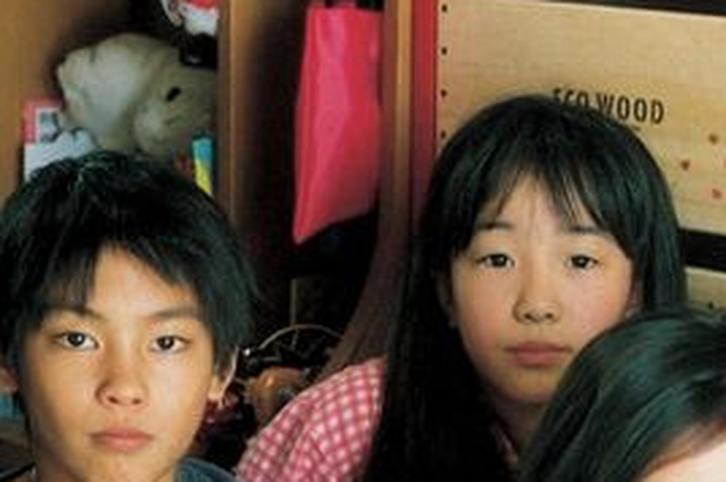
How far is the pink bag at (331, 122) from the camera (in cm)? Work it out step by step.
Edges: (341, 1), (335, 226)
True span ~ 21.6 cm
Span in the image = sqrt((341 - 335)**2 + (226 - 1)**2) = 225 px
Focal length ~ 2500 px
Distance = focal length * true span / span in the image = 2500 * 21.6 / 225 = 240.0 cm
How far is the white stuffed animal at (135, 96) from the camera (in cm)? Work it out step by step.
Edges: (59, 94), (217, 94)
True span ~ 17.7 cm
Span in the image = 217 - 59 = 158 px
Distance = focal length * true span / span in the image = 2500 * 17.7 / 158 = 280.1 cm
